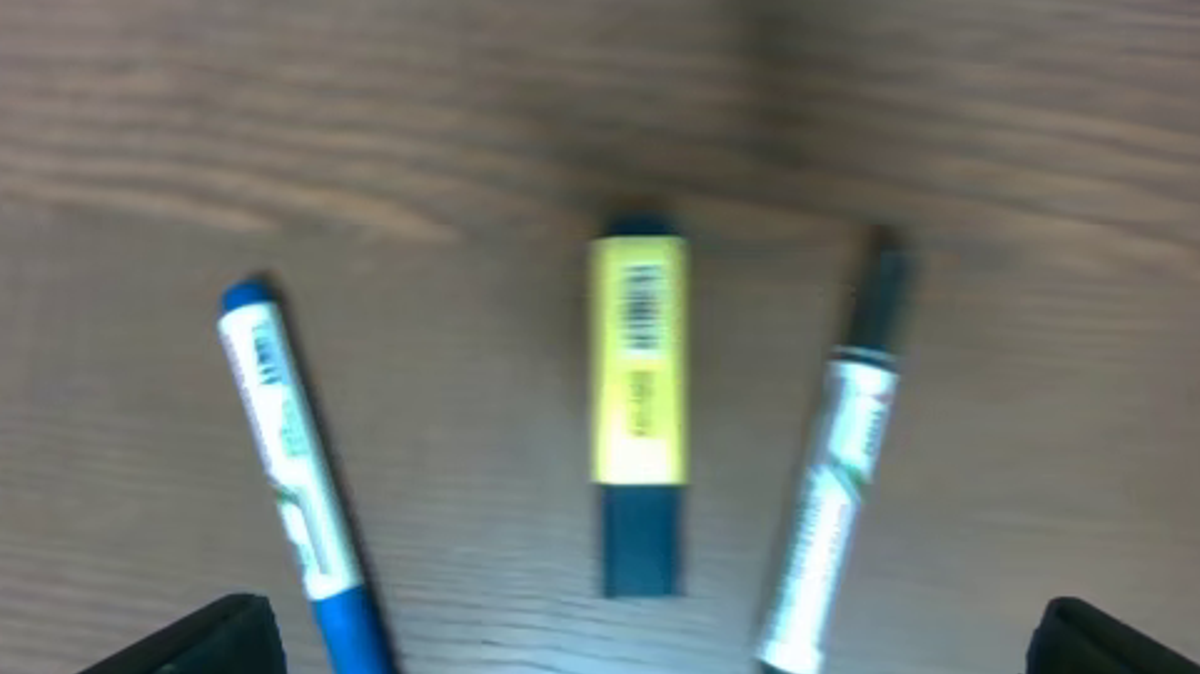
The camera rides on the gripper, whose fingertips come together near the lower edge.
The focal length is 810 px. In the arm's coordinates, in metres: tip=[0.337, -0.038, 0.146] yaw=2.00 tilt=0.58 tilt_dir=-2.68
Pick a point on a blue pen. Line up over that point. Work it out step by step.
Blue pen: at (255, 340)
Going straight down, the gripper lands at: (650, 531)
Offset right in the image ≈ -0.123 m
Offset up in the image ≈ 0.055 m
Image right, in the arm's axes = (cos(yaw), sin(yaw)) = (cos(2.00), sin(2.00)) = (-0.416, 0.909)
Image up, in the arm's axes = (-sin(yaw), cos(yaw)) = (-0.909, -0.416)
Move = offset right × image right + offset up × image up = -0.123 × (-0.416, 0.909) + 0.055 × (-0.909, -0.416) = (0.001, -0.135) m
Target = tip + move = (0.337, -0.038) + (0.001, -0.135) = (0.338, -0.173) m
Length of the move = √(0.001² + (-0.135)²) = 0.135 m
Lined up already (within 0.02 m)? 0.135 ≥ 0.02, so no
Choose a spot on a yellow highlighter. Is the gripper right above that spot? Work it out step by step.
Yellow highlighter: at (637, 255)
Going straight down, the gripper lands at: (650, 531)
Offset right in the image ≈ -0.005 m
Offset up in the image ≈ 0.083 m
Image right, in the arm's axes = (cos(yaw), sin(yaw)) = (cos(2.00), sin(2.00)) = (-0.416, 0.909)
Image up, in the arm's axes = (-sin(yaw), cos(yaw)) = (-0.909, -0.416)
Move = offset right × image right + offset up × image up = -0.005 × (-0.416, 0.909) + 0.083 × (-0.909, -0.416) = (-0.073, -0.039) m
Target = tip + move = (0.337, -0.038) + (-0.073, -0.039) = (0.264, -0.077) m
Length of the move = √((-0.073)² + (-0.039)²) = 0.083 m
Lined up (within 0.02 m)? 0.083 ≥ 0.02, so no
